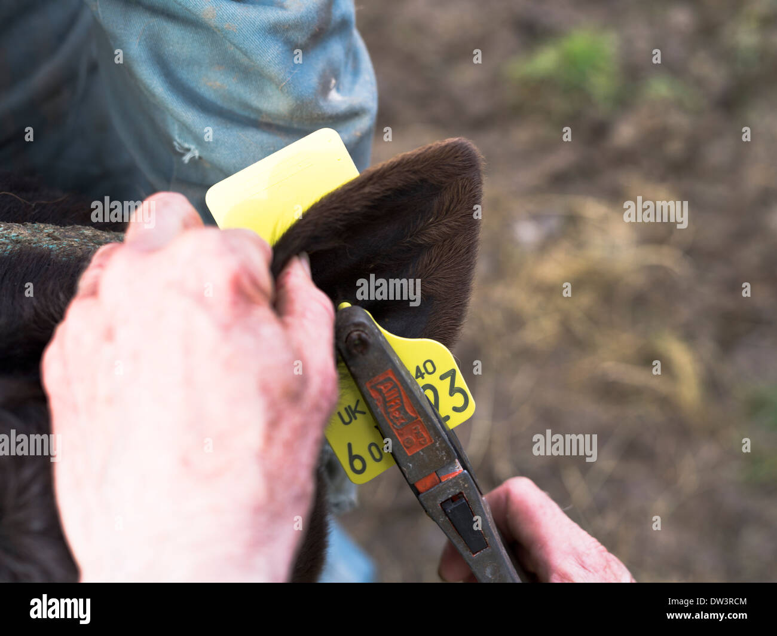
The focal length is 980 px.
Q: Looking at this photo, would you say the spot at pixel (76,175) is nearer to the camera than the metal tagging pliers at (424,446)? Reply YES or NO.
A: NO
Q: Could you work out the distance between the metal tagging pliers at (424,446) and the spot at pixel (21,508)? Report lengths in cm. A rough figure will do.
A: 17 centimetres
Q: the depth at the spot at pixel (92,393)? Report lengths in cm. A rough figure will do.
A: 36 centimetres
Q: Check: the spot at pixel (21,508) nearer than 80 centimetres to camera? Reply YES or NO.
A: YES
